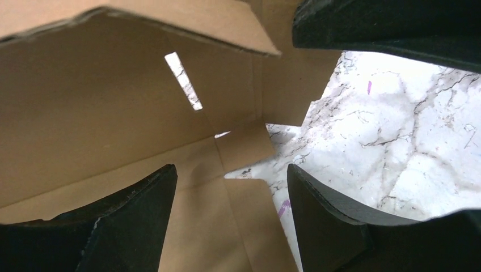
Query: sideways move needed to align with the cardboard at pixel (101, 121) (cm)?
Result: That's 6.2 centimeters left.
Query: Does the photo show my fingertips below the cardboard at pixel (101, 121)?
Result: Yes.
